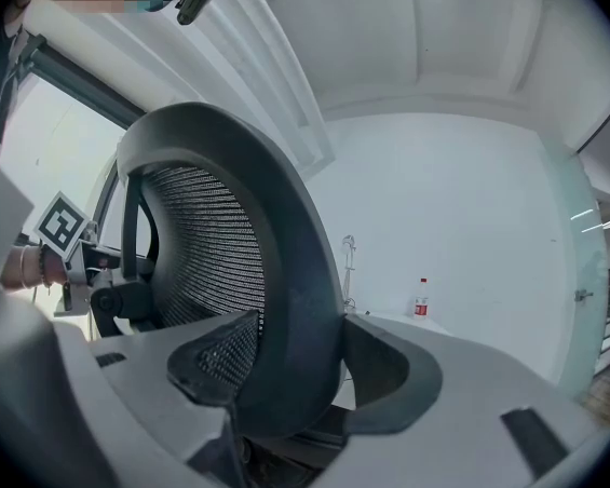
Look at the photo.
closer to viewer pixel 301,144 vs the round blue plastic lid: no round blue plastic lid in this image
can see the small red bottle: yes
